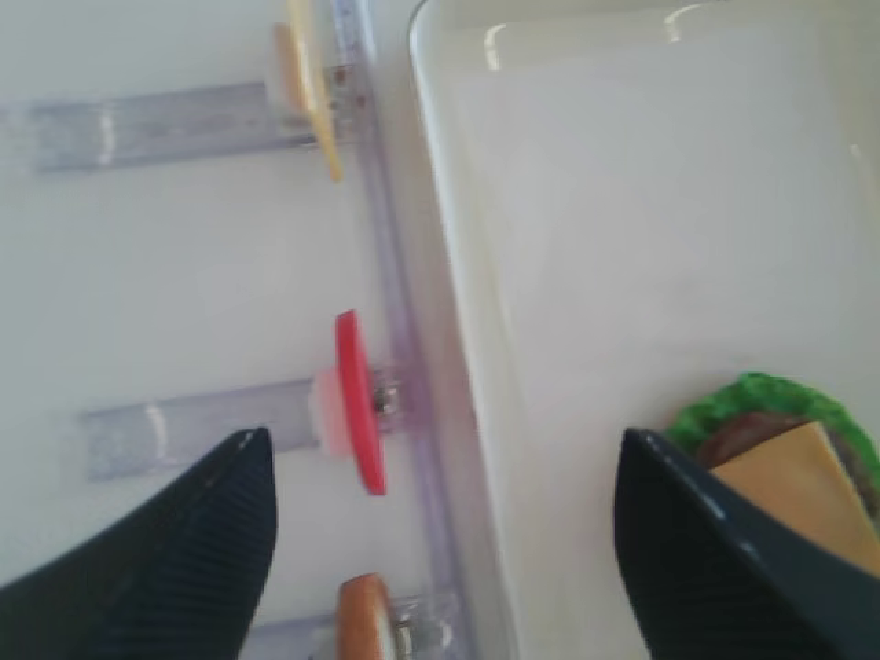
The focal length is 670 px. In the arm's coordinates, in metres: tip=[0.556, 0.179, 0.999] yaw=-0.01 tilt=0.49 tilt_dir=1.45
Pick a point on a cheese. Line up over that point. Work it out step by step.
Cheese: pixel (792, 475)
Where the gripper would land: (415, 407)
Error right in the picture: about 0.164 m
Error up in the picture: about -0.028 m
Picture right, in the arm's axes = (cos(yaw), sin(yaw)) = (cos(-0.01), sin(-0.01)) = (1.000, -0.010)
Picture up, in the arm's axes = (-sin(yaw), cos(yaw)) = (0.010, 1.000)
Move = error right * picture right + error up * picture up = 0.164 * (1.000, -0.010) + (-0.028) * (0.010, 1.000) = (0.164, -0.030) m
Target = tip + move = (0.556, 0.179) + (0.164, -0.030) = (0.720, 0.149) m
Distance to move = sqrt(0.164^2 + (-0.030)^2) = 0.167 m
Lined up to begin with (within 0.02 m)? 0.167 >= 0.02, so no
